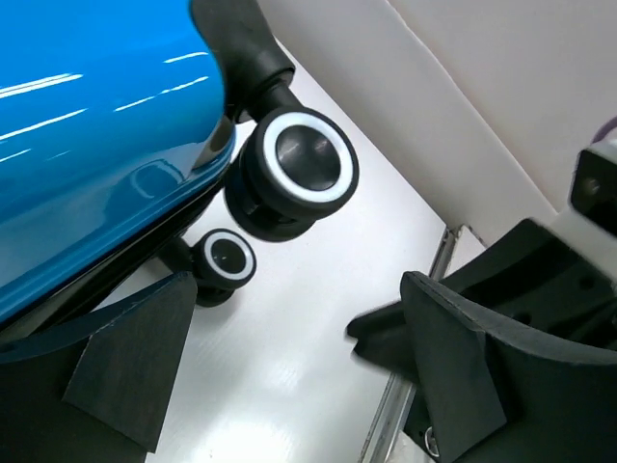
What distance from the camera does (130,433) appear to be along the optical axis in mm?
98

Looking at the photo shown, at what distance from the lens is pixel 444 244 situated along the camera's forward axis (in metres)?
0.62

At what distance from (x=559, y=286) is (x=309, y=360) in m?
0.25

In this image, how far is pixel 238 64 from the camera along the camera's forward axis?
0.19 meters

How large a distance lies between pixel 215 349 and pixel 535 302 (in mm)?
248

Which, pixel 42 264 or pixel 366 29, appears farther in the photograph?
pixel 366 29

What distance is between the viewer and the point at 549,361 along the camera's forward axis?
0.06m

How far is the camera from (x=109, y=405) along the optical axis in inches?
3.45

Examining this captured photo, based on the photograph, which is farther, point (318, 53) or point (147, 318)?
point (318, 53)

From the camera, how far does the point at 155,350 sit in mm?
113

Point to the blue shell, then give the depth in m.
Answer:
(87, 125), 0.116 m

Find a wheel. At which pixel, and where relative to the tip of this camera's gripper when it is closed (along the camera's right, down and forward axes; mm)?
(304,169), offset (2, -49, 33)

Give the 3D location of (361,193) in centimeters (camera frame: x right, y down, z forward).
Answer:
(7.2, -6.3, 54.4)

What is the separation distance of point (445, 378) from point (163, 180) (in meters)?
0.13

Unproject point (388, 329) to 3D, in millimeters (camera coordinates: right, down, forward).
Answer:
(41, 49, 198)

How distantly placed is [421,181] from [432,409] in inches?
23.28

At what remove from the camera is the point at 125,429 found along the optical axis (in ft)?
0.31

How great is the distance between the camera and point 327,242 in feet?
1.51
